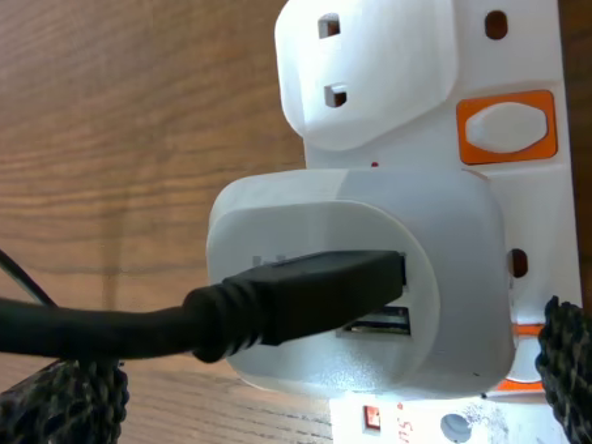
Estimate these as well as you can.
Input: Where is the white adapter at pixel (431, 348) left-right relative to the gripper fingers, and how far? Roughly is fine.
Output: right: 0.02 m
